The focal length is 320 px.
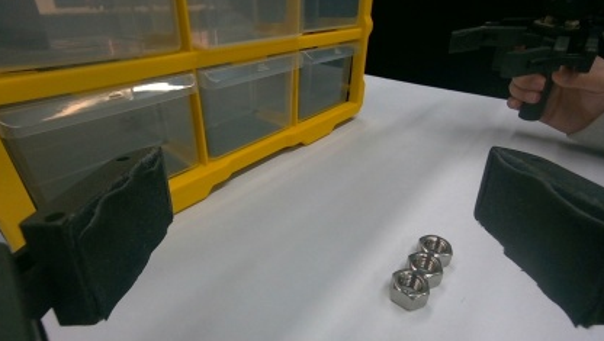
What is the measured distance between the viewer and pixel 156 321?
0.175 metres

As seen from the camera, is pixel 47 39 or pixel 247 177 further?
pixel 247 177

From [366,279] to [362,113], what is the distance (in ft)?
1.040

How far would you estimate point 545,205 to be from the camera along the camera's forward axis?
0.068 metres

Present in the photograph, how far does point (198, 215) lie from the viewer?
0.842 feet

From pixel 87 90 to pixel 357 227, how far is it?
0.674ft

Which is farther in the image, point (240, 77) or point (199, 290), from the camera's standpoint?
point (240, 77)

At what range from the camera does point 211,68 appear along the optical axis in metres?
0.241

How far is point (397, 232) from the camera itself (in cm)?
24.7

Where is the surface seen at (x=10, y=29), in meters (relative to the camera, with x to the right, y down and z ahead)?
(-0.143, -0.069, 0.153)

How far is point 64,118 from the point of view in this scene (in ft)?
0.578

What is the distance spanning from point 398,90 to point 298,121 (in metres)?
0.320

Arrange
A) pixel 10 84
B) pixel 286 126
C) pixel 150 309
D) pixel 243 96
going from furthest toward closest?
1. pixel 286 126
2. pixel 243 96
3. pixel 150 309
4. pixel 10 84

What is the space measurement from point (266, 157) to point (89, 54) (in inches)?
7.64

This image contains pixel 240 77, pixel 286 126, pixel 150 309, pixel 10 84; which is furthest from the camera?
pixel 286 126

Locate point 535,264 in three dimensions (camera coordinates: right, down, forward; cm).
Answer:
(5.3, 2.2, 7.1)

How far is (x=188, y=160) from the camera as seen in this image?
0.263 metres

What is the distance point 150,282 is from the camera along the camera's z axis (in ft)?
0.649

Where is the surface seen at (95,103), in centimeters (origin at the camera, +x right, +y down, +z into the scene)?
(-12.3, -4.0, 18.6)

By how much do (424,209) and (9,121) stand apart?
11.35 inches

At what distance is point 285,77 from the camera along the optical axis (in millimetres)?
319

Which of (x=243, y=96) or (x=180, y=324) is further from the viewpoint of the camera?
(x=243, y=96)

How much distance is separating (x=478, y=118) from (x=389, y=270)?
37.2 cm
